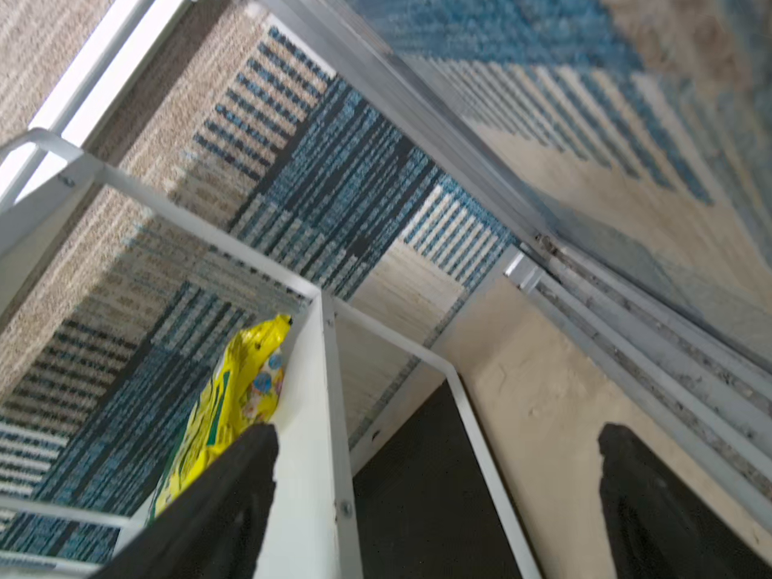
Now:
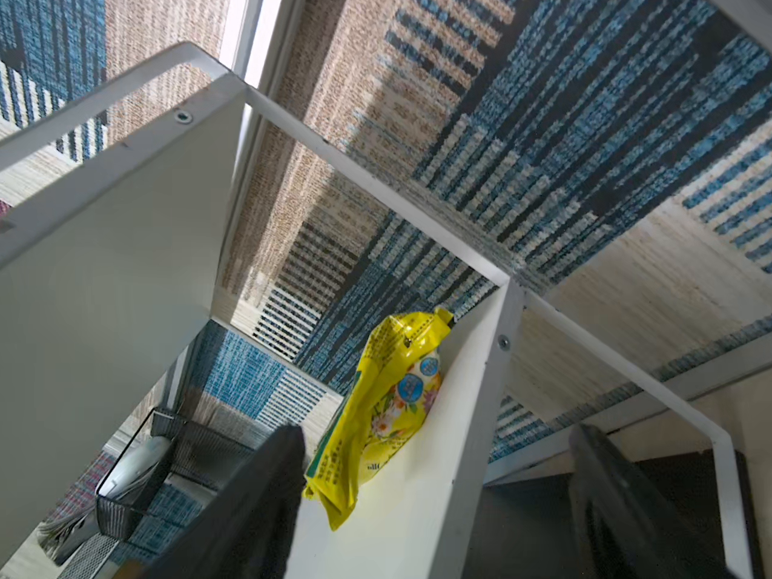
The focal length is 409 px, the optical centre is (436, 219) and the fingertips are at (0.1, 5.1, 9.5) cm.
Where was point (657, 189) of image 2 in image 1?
[389, 234]
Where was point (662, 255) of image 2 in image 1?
[398, 278]
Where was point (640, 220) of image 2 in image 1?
[383, 255]
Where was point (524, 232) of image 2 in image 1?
[309, 277]
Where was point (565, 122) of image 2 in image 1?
[332, 196]
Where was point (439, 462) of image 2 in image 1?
[310, 401]
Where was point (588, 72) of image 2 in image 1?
[343, 165]
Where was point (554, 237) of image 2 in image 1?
[330, 279]
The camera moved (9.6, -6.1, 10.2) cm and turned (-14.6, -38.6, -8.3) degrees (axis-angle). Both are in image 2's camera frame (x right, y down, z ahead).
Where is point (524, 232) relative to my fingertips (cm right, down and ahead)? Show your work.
Match in image 1: (309, 277)
Lens distortion: small
Without the rotation = (309, 277) rotated by (14.6, 38.6, 8.3) degrees = (597, 170)
Parallax in x = 597 - 524 = 73 px
Pixels from centre = 597 - 436 = 161 px
Depth = (focal length · move right - pixels from centre · move ahead) / parallax = (409 · 9.6 - 161 · 10.2) / 73 = (3926.4 - 1642.2) / 73 = 2284.2 / 73 = 31.3 cm
Right of the camera = (x - centre x) · depth / focal length = (524 - 436) · 31.3 / 409 = 6.7 cm
Down from the camera = (y - centre y) · depth / focal length = (232 - 219) · 31.3 / 409 = 1.0 cm
From the fingertips = (right, down, depth) - fingertips = (6.7, 1.0, 31.3) - (0.1, 5.1, 9.5) = (6.6, -4.1, 21.8) cm
Between the fingers? no
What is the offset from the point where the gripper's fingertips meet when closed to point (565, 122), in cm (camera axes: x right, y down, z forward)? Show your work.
Match in image 1: (332, 196)
Lens distortion: small
Without the rotation = (332, 196) rotated by (14.6, 38.6, 8.3) degrees = (638, 83)
Parallax in x = 638 - 565 = 73 px
Pixels from centre = 638 - 436 = 202 px
Depth = (focal length · move right - pixels from centre · move ahead) / parallax = (409 · 9.6 - 202 · 10.2) / 73 = (3926.4 - 2060.4) / 73 = 1866 / 73 = 25.6 cm
Right of the camera ≈ 8.1 cm
Down from the camera ≈ -5.7 cm
From the fingertips = (right, down, depth) - fingertips = (8.1, -5.7, 25.6) - (0.1, 5.1, 9.5) = (8.0, -10.8, 16.1) cm
Between the fingers? no
